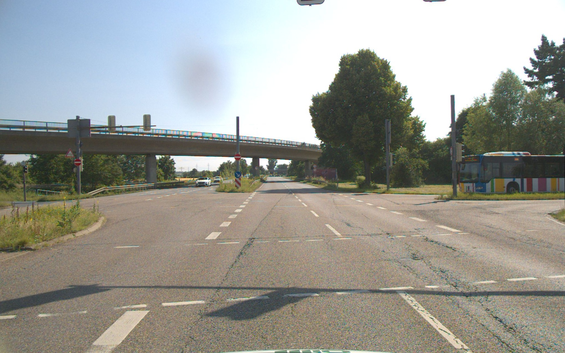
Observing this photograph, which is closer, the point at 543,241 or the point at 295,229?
the point at 543,241

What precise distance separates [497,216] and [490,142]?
1208 inches

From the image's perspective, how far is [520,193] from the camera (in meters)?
29.9

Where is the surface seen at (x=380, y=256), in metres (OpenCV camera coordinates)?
(1.79, 1.51, 9.12)

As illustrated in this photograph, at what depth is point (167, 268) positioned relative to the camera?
795 cm

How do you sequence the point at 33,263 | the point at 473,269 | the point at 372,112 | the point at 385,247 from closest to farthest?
the point at 473,269
the point at 33,263
the point at 385,247
the point at 372,112

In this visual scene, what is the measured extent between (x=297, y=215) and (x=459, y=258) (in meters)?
9.76

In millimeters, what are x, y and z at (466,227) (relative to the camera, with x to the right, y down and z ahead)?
(5219, 1503, 13818)

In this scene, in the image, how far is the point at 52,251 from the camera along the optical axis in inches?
372

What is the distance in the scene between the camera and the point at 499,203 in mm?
25104

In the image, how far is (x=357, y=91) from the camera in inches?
1995

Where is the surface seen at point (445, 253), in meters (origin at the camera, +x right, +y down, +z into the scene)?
(3.18, 1.52, 9.49)

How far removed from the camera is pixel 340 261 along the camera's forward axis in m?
8.48

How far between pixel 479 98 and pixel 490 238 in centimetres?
4168

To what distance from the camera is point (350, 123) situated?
168 ft

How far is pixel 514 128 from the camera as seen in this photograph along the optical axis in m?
47.6

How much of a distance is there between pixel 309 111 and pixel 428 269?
46.5 meters

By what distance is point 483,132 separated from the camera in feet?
150

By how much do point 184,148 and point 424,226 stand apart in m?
64.8

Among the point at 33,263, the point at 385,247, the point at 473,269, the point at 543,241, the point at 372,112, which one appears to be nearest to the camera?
the point at 473,269

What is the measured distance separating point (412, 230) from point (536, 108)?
129 ft

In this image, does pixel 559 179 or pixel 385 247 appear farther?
pixel 559 179

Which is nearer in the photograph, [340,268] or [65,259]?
[340,268]
